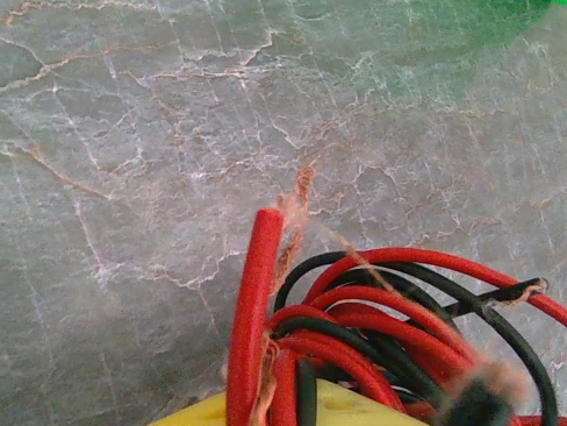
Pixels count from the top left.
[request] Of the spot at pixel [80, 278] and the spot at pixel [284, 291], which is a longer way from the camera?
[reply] the spot at pixel [284, 291]
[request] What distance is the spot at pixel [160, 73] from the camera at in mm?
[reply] 136 mm
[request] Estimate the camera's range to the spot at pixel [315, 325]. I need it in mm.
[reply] 104 mm
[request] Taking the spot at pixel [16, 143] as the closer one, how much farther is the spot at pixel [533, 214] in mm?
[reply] 144 mm
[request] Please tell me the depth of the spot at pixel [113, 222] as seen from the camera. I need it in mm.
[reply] 121 mm
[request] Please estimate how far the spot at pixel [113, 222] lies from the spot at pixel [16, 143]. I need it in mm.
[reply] 29 mm
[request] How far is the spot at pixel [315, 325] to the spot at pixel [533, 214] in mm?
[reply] 202 mm
